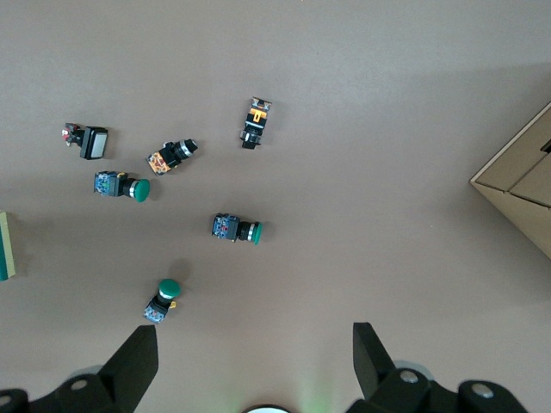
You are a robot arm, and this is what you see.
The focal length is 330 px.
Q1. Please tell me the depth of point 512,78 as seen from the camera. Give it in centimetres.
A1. 49.7 cm

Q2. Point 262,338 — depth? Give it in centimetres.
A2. 63.1 cm

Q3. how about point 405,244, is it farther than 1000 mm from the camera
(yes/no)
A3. no

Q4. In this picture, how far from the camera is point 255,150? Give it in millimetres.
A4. 534 mm

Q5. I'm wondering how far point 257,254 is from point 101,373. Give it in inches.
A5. 18.5 in

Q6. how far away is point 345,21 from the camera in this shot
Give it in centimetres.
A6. 48.1 cm

